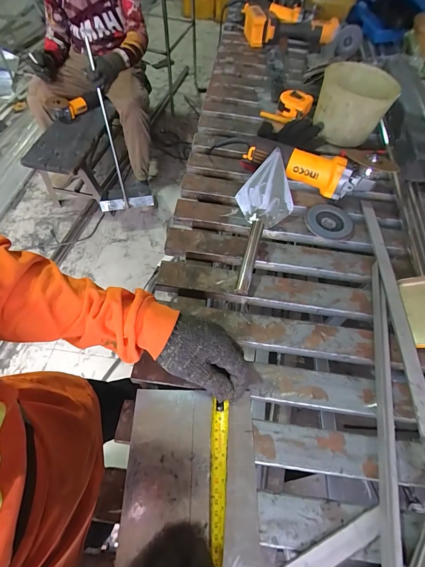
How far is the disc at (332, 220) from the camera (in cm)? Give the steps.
Edges: (304, 222), (353, 222)
Real size ~ 9.5 cm
Size in pixels = 353 - 304 = 49 px
Focal length ~ 290 px
Distance = focal length * real size / size in pixels = 290 * 9.5 / 49 = 56.2 cm
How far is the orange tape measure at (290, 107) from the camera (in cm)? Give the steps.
Edges: (260, 116), (313, 97)
Real size ~ 14.3 cm
Size in pixels = sqrt((313 - 260)**2 + (116 - 97)**2) = 56 px
Distance = focal length * real size / size in pixels = 290 * 14.3 / 56 = 74.1 cm
